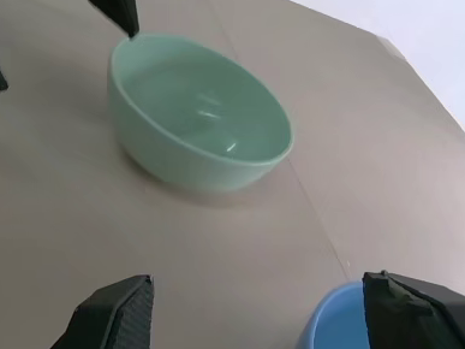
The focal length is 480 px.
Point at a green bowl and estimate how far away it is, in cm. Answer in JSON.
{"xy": [197, 113], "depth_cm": 36.5}
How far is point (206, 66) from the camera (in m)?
0.354
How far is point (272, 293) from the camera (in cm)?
30.1
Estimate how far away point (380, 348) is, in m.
0.091
